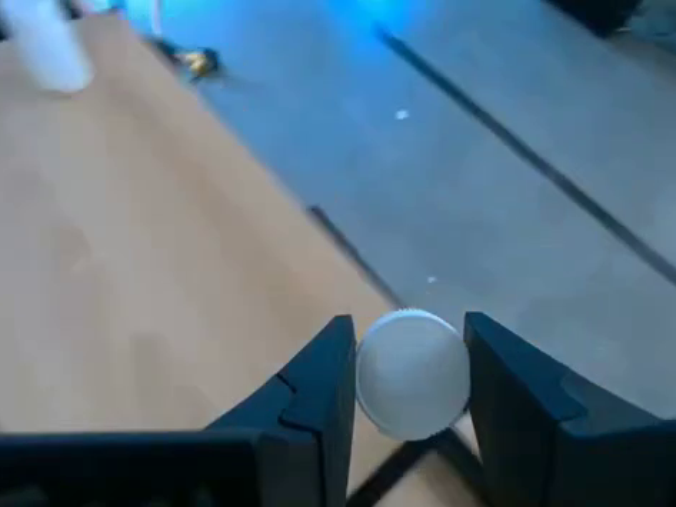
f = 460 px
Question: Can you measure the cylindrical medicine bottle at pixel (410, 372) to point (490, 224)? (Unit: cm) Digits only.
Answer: 160.1

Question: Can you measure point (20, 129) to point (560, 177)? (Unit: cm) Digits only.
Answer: 182.0

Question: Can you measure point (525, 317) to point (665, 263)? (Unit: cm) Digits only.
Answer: 65.8

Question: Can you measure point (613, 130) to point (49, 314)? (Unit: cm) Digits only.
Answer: 222.8

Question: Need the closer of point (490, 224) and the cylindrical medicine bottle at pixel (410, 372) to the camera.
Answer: cylindrical medicine bottle at pixel (410, 372)

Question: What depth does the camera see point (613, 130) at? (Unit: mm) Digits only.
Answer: 1930

